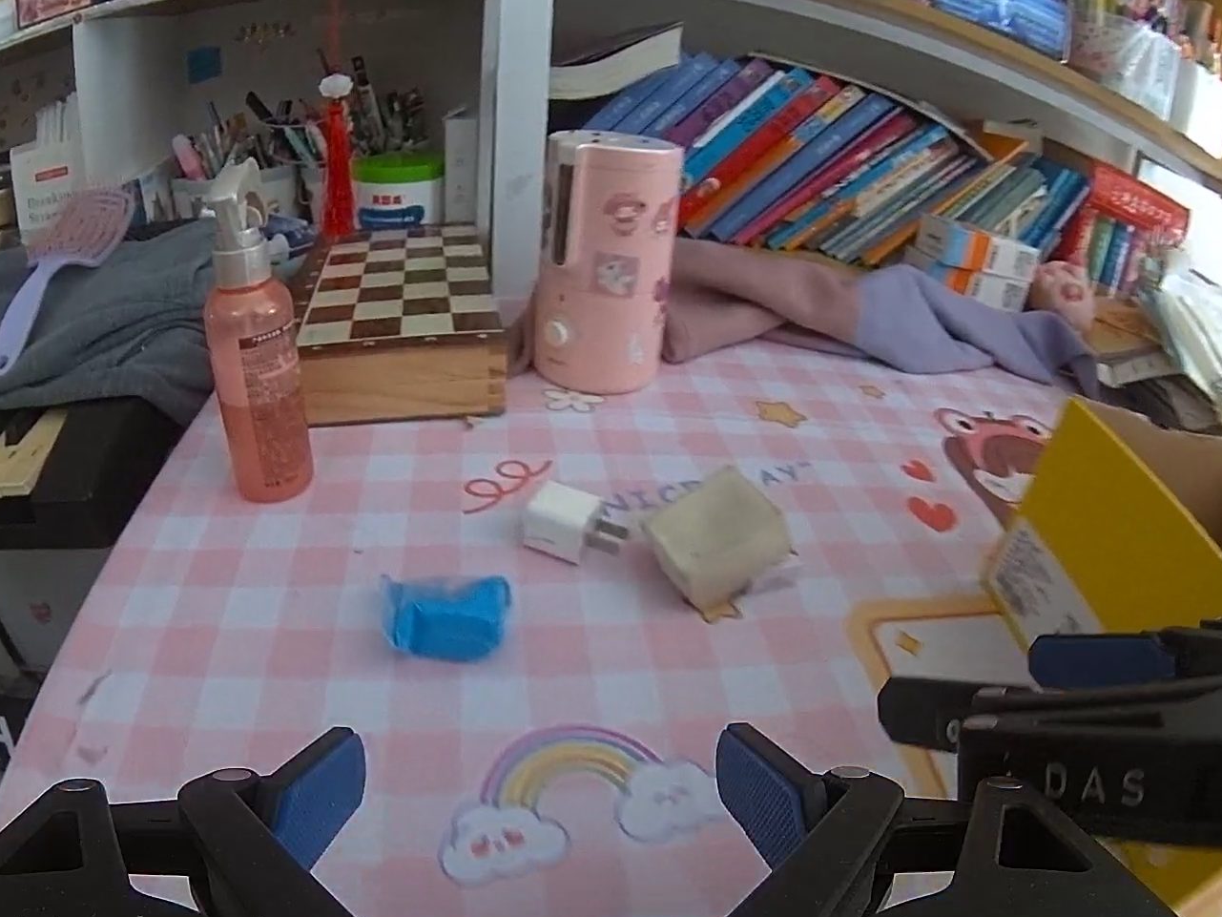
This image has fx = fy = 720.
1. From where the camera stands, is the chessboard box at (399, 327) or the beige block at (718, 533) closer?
beige block
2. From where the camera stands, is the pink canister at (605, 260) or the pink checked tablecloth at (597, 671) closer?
pink checked tablecloth
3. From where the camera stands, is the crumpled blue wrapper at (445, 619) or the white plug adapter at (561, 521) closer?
crumpled blue wrapper
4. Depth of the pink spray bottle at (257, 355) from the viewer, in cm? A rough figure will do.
29
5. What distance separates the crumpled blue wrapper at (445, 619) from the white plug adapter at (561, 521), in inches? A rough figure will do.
3
